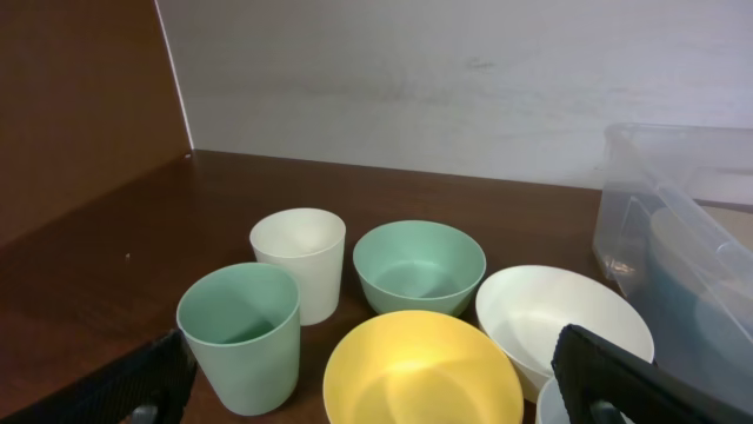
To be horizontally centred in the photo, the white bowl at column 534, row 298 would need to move left.
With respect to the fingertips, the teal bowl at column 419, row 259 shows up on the right side of the frame.
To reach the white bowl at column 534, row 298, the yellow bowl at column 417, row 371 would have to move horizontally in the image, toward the right.
